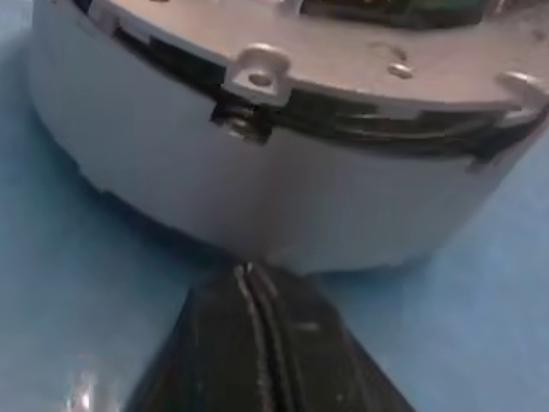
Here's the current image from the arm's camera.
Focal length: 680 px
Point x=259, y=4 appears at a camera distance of 9.5 centimeters.
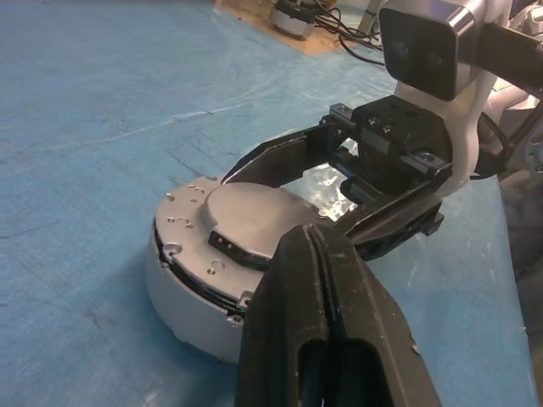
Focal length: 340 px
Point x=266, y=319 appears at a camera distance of 6.3 centimeters.
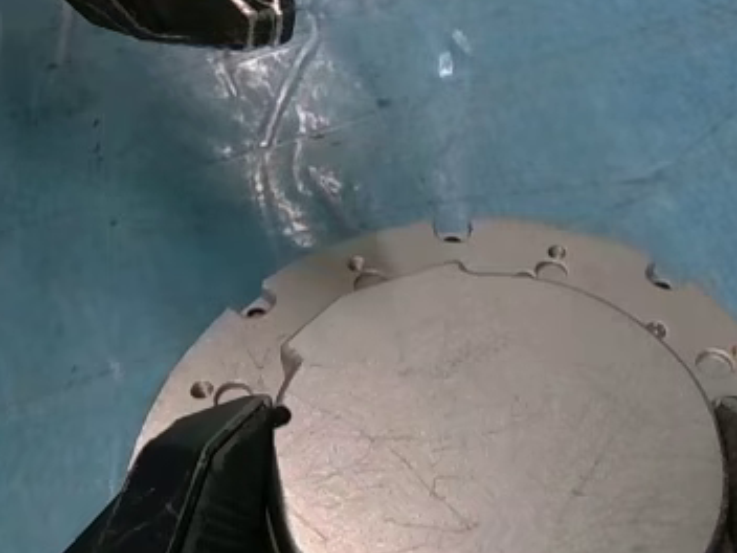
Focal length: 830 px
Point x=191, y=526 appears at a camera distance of 7.4 centimeters.
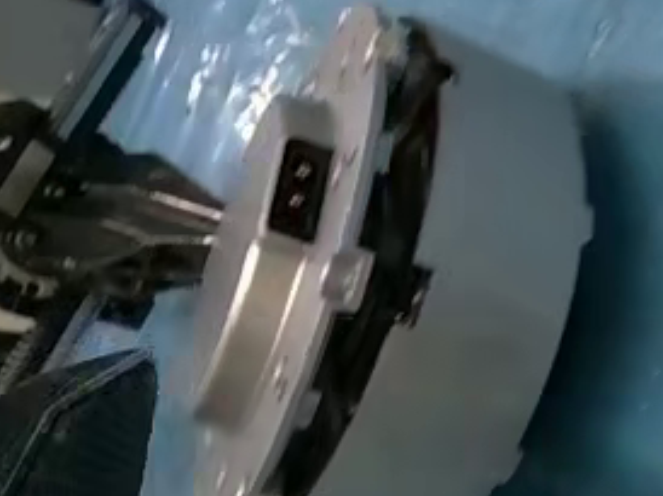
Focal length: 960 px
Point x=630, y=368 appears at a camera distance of 13.6 centimeters.
